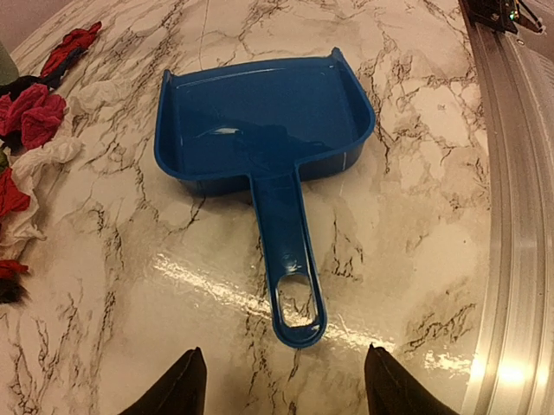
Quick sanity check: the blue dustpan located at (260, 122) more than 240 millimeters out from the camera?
no
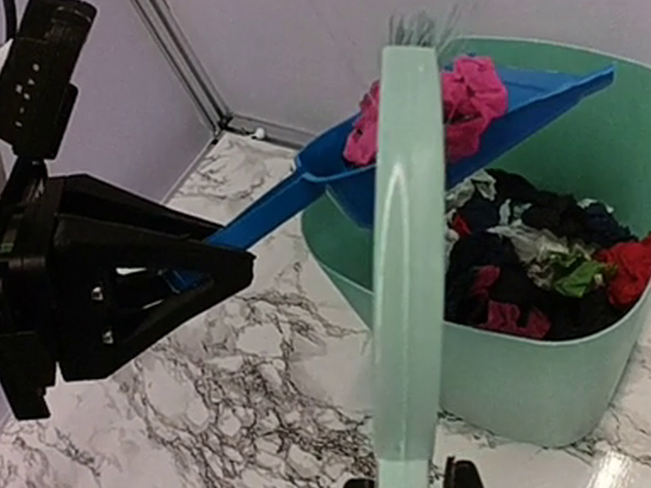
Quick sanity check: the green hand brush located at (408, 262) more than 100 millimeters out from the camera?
no
